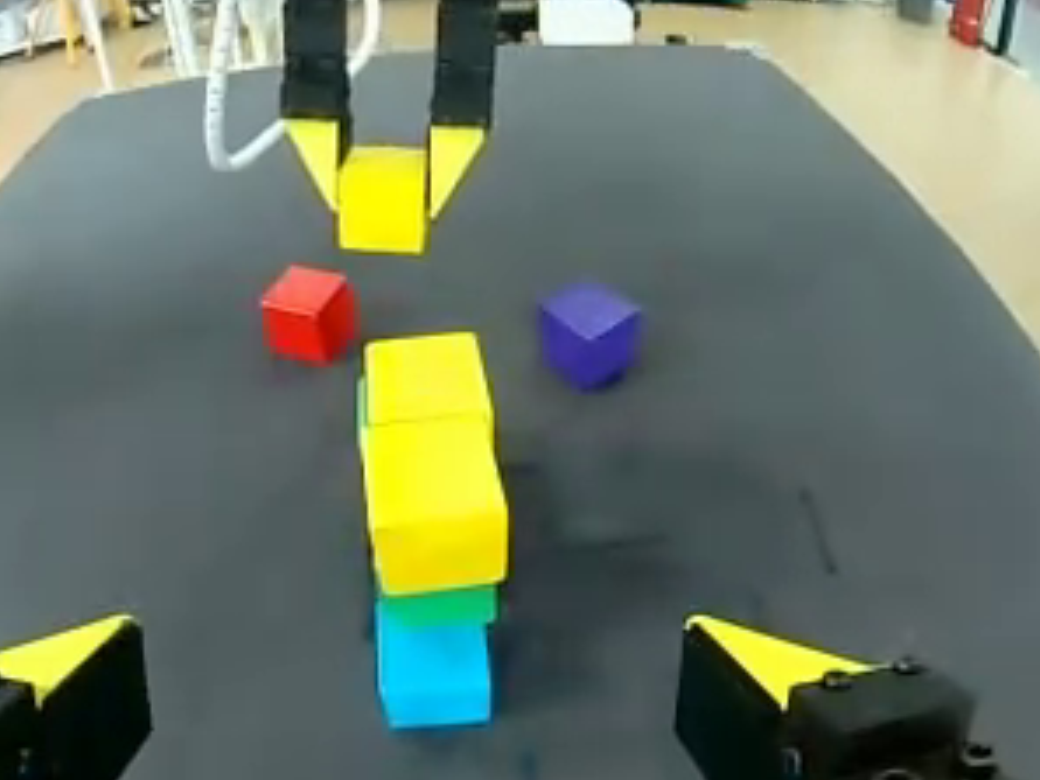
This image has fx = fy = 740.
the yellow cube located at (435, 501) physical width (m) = 0.029
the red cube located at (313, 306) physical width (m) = 0.041
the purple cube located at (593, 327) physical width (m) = 0.041
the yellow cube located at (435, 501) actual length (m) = 0.041
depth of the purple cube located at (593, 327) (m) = 0.296
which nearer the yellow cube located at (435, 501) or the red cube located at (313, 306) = yellow cube
